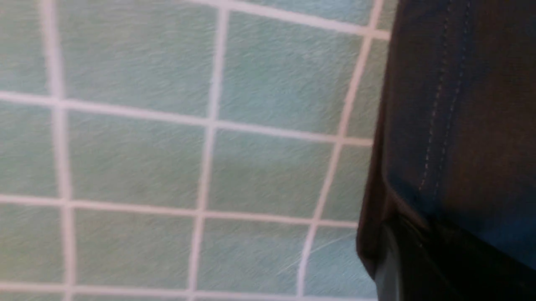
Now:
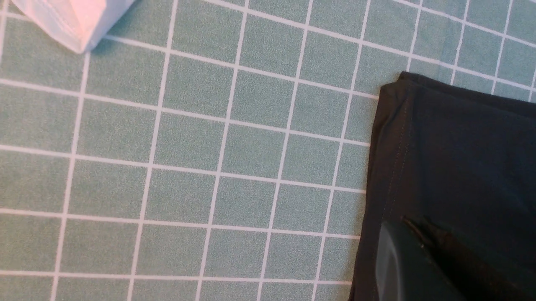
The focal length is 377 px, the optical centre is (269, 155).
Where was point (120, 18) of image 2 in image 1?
out of view
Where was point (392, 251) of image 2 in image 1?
on the gripper
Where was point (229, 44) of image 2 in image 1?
out of view
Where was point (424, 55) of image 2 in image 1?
out of view
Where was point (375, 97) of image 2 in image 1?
out of view
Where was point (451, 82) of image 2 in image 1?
out of view
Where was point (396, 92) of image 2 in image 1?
out of view
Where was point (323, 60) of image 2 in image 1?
out of view
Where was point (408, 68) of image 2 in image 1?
out of view
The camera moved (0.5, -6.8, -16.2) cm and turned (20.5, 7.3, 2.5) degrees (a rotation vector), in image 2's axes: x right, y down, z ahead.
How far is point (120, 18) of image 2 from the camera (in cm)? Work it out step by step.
Match in image 1: out of view, so can't triangulate
Depth ≈ 26.0 cm
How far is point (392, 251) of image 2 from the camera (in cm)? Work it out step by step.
Match in image 1: it moves with the camera, so can't triangulate
Depth ≈ 10.2 cm
